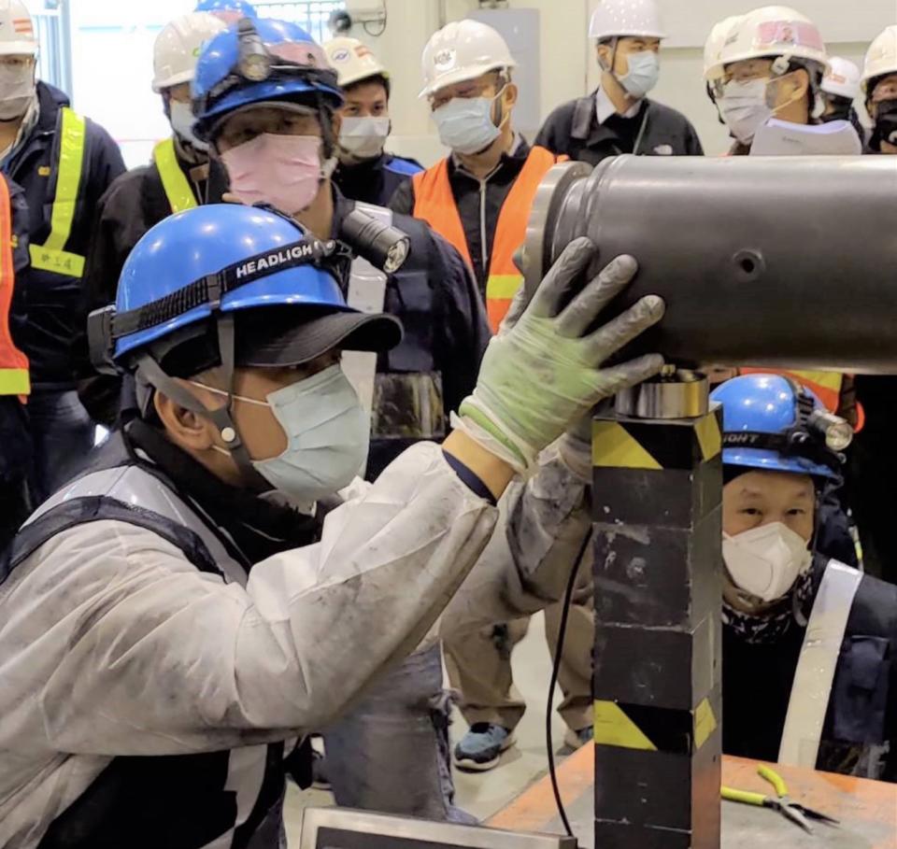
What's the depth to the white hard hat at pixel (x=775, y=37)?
Close to 4.27 metres.
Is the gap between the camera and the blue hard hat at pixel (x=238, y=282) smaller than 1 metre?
Nope.
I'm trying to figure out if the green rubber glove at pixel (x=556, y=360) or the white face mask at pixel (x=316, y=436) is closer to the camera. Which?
I'd say the green rubber glove.
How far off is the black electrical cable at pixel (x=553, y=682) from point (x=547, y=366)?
About 0.35 metres, straight-line.
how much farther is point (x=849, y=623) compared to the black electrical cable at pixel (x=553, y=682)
Approximately 0.73 metres.
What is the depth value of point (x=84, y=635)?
Roughly 2.00 metres from the viewpoint.
